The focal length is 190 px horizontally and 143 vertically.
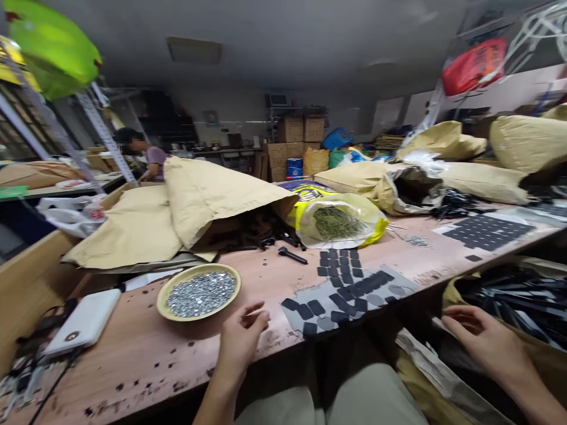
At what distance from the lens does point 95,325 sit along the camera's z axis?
351mm

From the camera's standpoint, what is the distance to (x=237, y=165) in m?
4.230

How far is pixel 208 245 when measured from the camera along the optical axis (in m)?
0.615

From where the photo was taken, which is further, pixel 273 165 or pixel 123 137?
pixel 273 165

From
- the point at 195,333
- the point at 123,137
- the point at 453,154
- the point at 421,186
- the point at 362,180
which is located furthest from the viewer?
the point at 123,137

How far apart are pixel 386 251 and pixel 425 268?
10.8cm

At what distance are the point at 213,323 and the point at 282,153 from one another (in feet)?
8.948

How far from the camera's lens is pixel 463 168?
1048 mm

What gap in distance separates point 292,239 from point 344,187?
0.458 metres

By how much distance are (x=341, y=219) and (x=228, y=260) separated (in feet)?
1.680

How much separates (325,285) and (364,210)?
38.3 centimetres

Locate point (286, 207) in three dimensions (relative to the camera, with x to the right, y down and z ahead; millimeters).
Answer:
(8, -28, 704)

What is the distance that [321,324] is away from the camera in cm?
37.6

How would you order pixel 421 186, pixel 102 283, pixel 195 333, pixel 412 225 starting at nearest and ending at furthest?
pixel 195 333
pixel 102 283
pixel 412 225
pixel 421 186

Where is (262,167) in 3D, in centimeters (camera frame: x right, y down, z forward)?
(-34.9, -94.6, 293.4)

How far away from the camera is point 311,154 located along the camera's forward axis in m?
2.606

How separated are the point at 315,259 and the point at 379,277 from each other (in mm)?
175

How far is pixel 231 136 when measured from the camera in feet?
12.997

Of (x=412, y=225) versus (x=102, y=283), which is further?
(x=412, y=225)

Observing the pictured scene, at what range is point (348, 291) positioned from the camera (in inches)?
17.95

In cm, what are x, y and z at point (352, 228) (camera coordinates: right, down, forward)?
(27.0, 8.0, 74.1)

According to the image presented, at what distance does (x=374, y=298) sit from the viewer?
43.7cm

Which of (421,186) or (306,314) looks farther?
(421,186)
